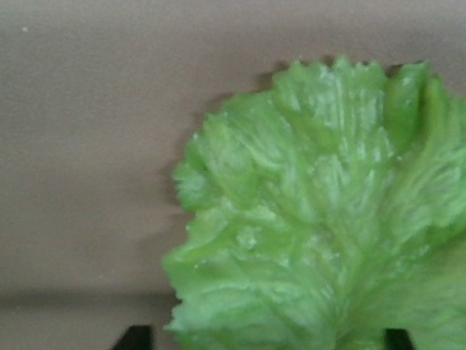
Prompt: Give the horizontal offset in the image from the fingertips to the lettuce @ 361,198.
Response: Just about 2.7 centimeters to the right.

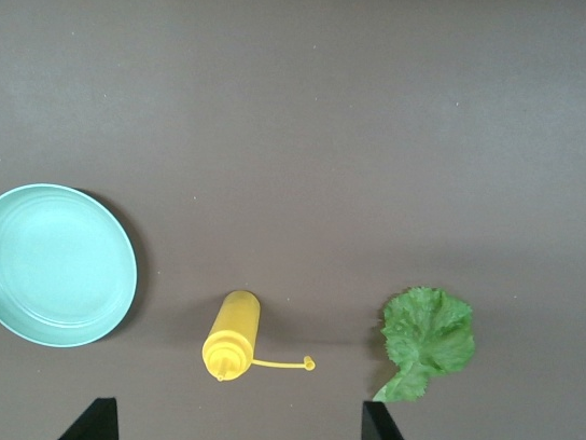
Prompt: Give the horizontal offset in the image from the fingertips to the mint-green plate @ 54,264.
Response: Just about 24.9 centimeters to the left.

